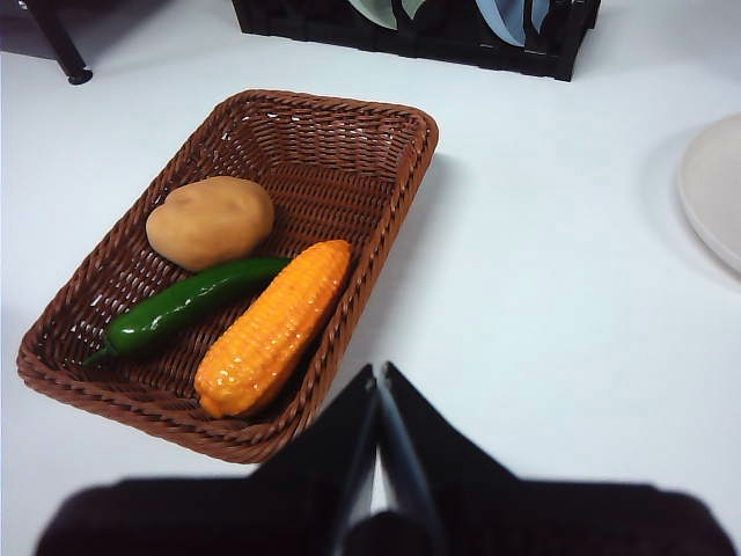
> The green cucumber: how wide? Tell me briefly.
Just about 27 millimeters.
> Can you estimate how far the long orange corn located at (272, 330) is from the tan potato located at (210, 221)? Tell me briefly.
They're about 98 millimeters apart.
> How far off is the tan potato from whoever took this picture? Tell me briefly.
It's roughly 358 millimeters from the lens.
